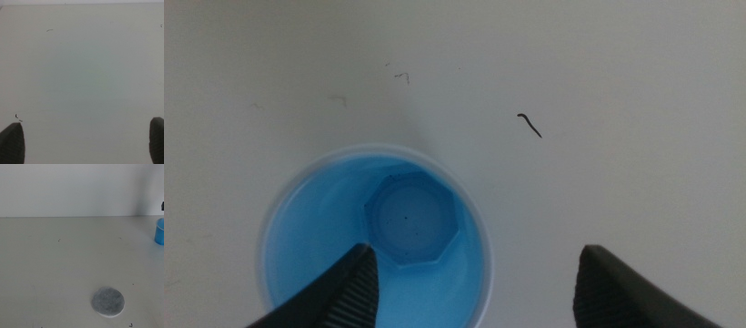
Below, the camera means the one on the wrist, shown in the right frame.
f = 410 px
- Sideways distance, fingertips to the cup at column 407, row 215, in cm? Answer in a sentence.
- With respect to the gripper tips, the lateral displacement of the cup at column 407, row 215 is 3.2 centimeters to the left.
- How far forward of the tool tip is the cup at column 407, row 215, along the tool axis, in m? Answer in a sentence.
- Counting only the direction the gripper points, the cup at column 407, row 215 is ahead of the jaw tips by 0.088 meters.
